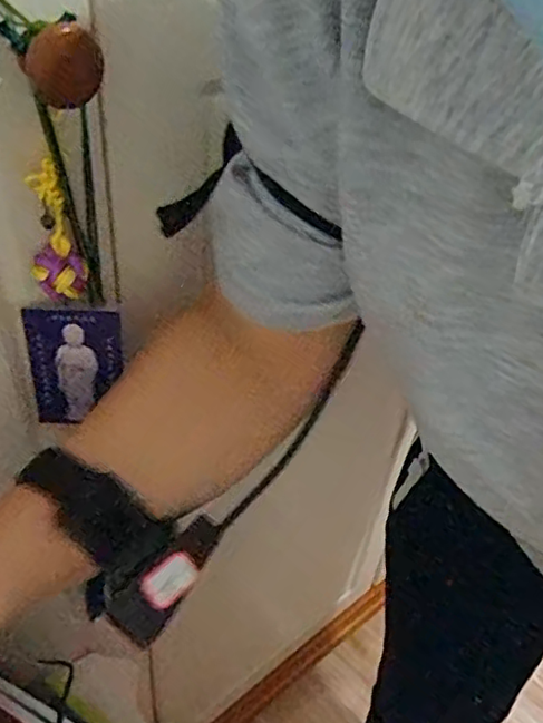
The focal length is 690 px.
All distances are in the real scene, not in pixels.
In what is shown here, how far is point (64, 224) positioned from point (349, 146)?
157 millimetres

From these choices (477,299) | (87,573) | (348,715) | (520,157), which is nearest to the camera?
(520,157)

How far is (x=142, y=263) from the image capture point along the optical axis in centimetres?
40.6

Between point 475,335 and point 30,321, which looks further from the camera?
point 30,321

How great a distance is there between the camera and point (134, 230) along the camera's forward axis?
0.391 metres

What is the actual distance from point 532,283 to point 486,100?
0.050 metres

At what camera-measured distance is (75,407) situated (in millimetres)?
408

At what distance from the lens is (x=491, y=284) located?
0.823 ft

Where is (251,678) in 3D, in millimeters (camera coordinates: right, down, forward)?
(-31, 476, 1011)

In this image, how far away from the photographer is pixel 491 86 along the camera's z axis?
18.7 centimetres

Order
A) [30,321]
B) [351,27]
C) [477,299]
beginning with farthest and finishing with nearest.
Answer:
[30,321] → [477,299] → [351,27]

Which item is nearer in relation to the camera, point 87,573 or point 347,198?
point 347,198

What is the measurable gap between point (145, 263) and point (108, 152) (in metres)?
0.073

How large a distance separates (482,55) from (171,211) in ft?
0.780

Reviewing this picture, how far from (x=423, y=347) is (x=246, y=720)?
91.6 centimetres

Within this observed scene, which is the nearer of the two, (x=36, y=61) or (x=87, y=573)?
(x=36, y=61)

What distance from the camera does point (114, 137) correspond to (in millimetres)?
353

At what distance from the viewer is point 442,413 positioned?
0.311 meters

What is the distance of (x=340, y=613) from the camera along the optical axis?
1.120 meters

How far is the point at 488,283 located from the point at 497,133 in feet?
0.246

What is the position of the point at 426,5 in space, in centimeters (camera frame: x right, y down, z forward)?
(4.2, -9.6, 19.2)

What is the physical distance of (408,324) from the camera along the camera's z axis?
280mm

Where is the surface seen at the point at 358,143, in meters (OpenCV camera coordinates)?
(0.030, -0.076, 0.244)
